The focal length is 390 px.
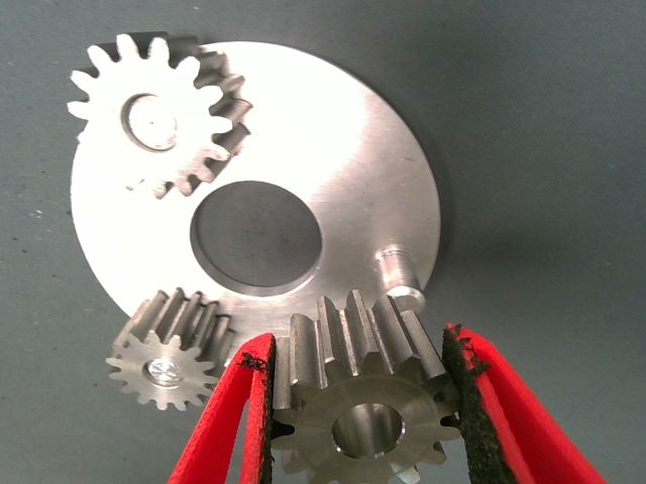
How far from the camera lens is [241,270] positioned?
0.525 feet

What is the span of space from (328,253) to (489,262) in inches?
2.57

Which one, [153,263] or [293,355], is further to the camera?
[153,263]

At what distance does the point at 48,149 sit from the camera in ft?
0.443

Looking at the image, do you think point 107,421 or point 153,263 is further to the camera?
point 107,421

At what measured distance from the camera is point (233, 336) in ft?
0.540

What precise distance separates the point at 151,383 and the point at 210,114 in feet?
0.339

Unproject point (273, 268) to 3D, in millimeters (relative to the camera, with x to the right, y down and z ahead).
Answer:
(-23, 13, 159)

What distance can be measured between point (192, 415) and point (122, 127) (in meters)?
0.158

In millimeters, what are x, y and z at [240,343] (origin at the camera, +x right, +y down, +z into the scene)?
(-39, 47, 170)

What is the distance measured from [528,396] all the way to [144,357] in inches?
4.86

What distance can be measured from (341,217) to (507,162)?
63 millimetres

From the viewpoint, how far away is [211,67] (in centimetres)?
10.7

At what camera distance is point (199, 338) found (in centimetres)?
14.1

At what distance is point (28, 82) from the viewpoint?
12.6 centimetres

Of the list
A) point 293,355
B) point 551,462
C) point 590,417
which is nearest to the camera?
point 551,462

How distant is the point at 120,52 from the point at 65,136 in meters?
0.061

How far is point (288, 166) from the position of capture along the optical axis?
133 millimetres

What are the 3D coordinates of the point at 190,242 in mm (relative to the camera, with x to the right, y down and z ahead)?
(-53, 2, 146)

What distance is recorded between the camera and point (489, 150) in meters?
0.136

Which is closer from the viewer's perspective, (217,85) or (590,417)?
(217,85)

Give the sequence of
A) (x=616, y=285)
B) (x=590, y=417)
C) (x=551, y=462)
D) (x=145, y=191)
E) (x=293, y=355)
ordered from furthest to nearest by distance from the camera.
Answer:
(x=590, y=417) > (x=616, y=285) > (x=145, y=191) > (x=293, y=355) > (x=551, y=462)

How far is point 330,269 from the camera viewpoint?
0.501ft
